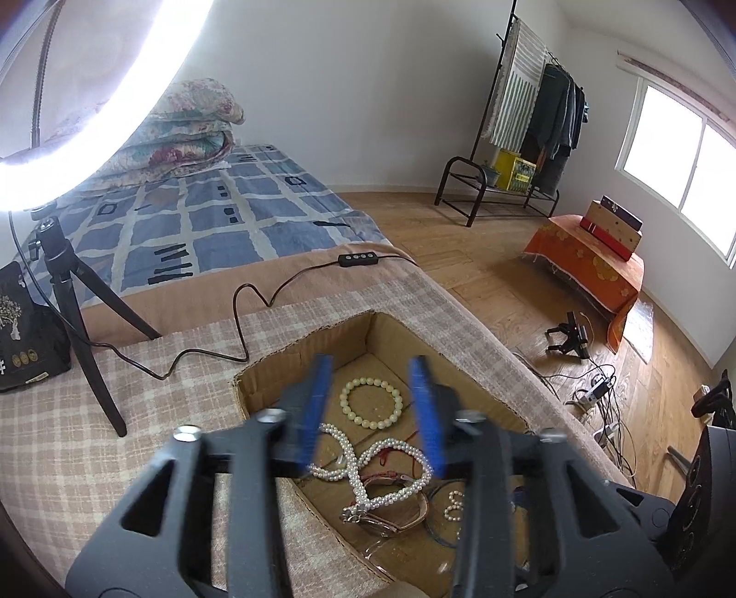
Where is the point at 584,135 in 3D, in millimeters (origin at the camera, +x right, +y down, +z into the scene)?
(2129, -1536, 1867)

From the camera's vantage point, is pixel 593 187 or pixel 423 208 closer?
pixel 423 208

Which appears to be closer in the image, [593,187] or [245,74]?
[245,74]

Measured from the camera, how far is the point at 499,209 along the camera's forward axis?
6.871 feet

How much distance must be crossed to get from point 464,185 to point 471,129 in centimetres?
47.1

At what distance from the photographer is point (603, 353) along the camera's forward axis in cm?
93.4

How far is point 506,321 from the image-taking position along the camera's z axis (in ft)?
3.19

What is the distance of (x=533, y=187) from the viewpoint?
1.98 metres

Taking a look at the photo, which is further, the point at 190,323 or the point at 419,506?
the point at 190,323

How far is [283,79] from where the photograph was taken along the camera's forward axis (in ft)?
3.40

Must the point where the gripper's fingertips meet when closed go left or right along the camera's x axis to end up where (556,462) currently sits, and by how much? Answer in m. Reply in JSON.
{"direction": "right", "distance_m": 0.049}

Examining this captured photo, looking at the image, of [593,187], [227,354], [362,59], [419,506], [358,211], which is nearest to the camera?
[419,506]

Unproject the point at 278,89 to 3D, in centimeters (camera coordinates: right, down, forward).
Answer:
(-43.4, -96.9, 106.0)

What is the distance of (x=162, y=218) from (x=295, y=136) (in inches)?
39.61

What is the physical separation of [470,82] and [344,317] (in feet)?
6.73

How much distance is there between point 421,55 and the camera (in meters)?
1.25

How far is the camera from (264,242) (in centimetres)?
49.0

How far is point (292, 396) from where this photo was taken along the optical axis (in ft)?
0.29

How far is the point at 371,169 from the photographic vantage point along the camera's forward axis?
165.9 cm

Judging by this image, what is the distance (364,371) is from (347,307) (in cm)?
10.3

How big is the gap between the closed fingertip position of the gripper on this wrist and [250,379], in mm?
131

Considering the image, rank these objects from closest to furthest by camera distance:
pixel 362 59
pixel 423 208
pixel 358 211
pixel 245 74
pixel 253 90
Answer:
pixel 358 211 → pixel 245 74 → pixel 253 90 → pixel 362 59 → pixel 423 208

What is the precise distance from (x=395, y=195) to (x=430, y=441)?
73.62 inches

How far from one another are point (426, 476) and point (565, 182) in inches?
119.76

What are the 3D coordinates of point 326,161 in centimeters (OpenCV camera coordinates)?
(-23.9, -72.6, 147.3)

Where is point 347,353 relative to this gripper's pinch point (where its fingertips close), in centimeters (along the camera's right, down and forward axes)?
(-2.2, 3.1, 16.2)

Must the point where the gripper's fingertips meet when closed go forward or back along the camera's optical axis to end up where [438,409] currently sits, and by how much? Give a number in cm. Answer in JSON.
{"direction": "back", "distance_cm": 4.9}
